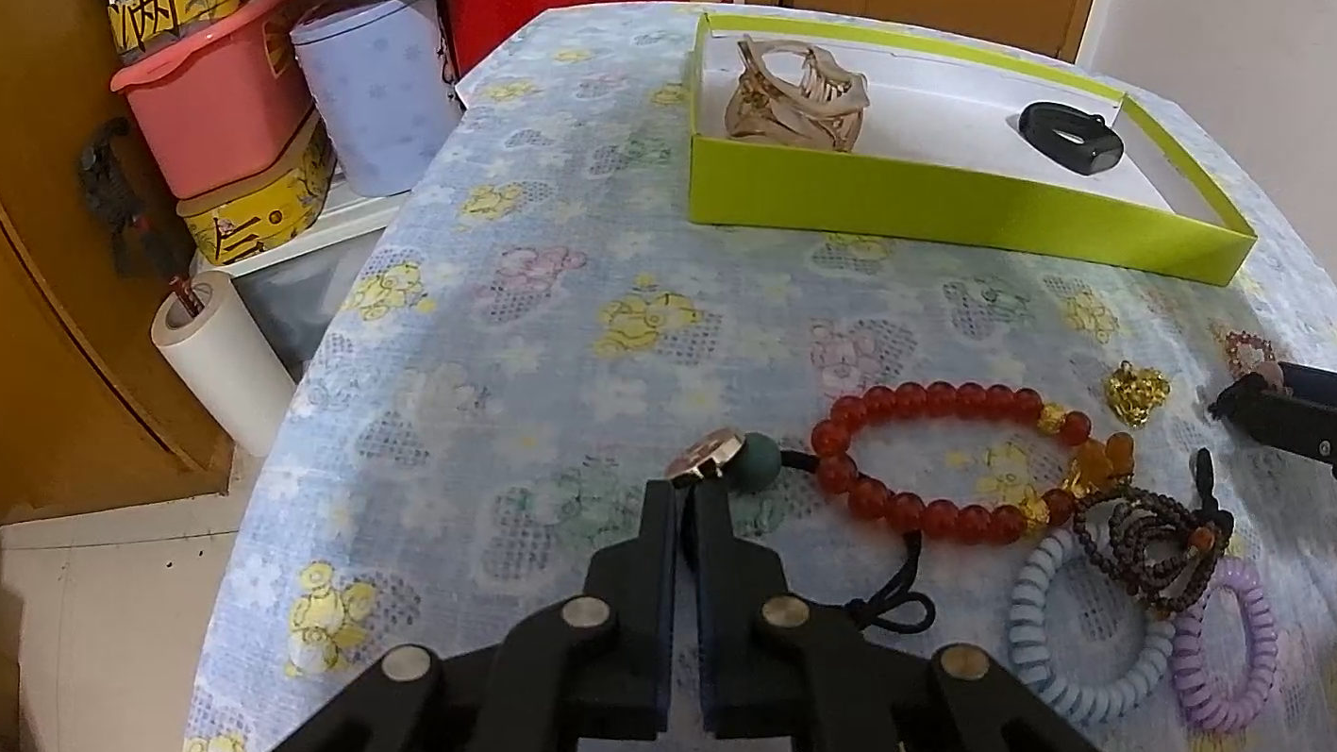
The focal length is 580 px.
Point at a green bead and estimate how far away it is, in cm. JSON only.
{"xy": [755, 466], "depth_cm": 12.9}
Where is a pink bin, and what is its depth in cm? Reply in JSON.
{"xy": [220, 100], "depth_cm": 47.0}
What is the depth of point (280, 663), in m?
0.096
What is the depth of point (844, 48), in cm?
28.0
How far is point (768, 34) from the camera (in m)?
0.279
